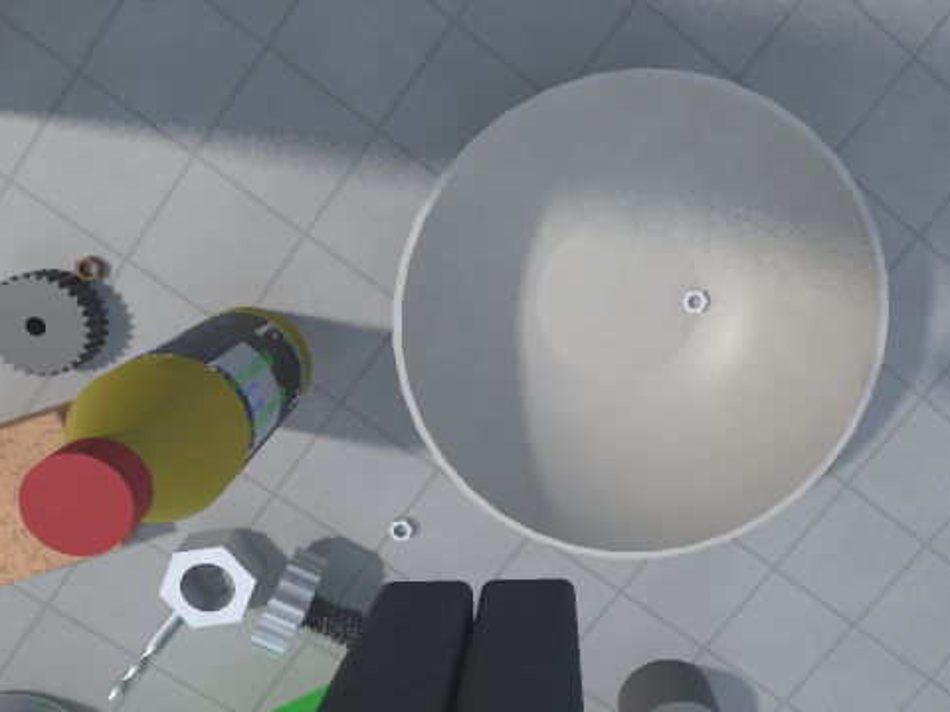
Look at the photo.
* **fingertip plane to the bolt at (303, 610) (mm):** 238
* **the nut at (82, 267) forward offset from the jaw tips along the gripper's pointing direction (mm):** 256
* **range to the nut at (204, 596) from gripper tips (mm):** 330
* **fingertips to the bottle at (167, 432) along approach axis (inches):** 5.5
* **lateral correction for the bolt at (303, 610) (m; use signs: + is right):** -0.098
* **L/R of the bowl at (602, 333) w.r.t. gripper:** right
